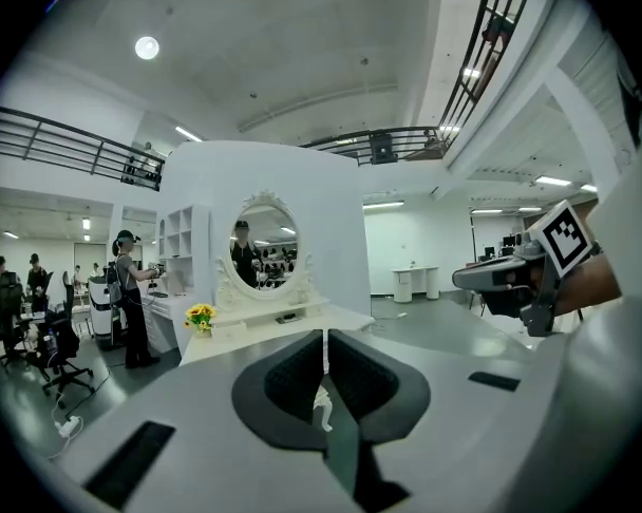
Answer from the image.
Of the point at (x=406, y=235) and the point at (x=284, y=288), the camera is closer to the point at (x=284, y=288).
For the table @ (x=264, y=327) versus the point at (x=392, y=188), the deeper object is the point at (x=392, y=188).
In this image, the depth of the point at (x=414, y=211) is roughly 3.68 m.
